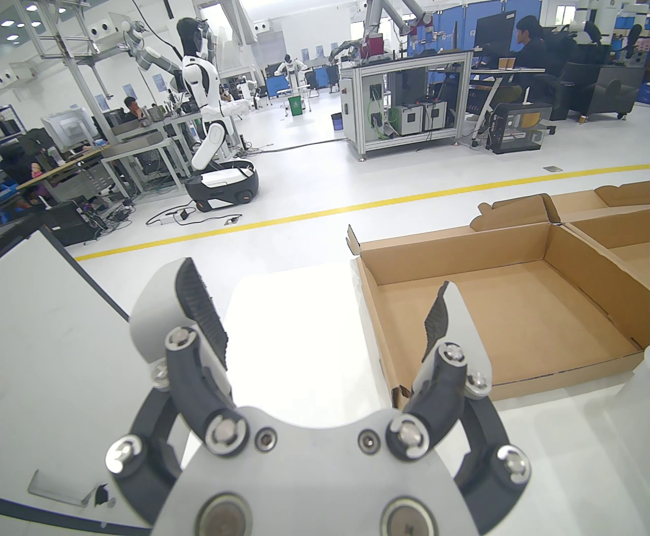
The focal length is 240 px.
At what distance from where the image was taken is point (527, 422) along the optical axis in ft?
0.76

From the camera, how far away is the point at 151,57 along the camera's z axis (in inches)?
92.39

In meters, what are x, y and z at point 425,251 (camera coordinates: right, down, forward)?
(0.175, -0.032, 0.389)

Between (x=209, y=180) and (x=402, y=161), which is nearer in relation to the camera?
(x=209, y=180)

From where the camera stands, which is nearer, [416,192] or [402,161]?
[416,192]

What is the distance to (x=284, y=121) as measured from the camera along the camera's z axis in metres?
4.97

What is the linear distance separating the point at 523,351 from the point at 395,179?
7.600 ft

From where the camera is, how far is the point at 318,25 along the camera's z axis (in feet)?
15.09

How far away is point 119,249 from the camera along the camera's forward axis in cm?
222.6

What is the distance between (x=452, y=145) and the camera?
274.1 cm

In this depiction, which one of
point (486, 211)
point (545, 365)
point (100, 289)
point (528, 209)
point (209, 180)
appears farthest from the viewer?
point (209, 180)

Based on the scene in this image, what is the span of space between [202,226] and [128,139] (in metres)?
2.14

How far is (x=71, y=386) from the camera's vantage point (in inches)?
15.32

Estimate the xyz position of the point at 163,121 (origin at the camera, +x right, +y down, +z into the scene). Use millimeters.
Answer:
(-1918, -1881, 2912)

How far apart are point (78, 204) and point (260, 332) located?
10.714 feet

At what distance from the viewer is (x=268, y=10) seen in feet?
15.14

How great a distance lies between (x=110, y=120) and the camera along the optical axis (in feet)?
10.59

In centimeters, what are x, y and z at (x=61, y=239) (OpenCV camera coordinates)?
(-275.1, -34.2, 244.4)

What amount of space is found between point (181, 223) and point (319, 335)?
8.293 feet

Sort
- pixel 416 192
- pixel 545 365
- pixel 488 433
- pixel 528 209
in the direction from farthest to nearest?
pixel 416 192 > pixel 528 209 > pixel 545 365 > pixel 488 433

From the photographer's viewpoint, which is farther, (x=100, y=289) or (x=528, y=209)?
(x=100, y=289)

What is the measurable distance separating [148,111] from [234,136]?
119.2 cm

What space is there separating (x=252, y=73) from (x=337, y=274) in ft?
22.91
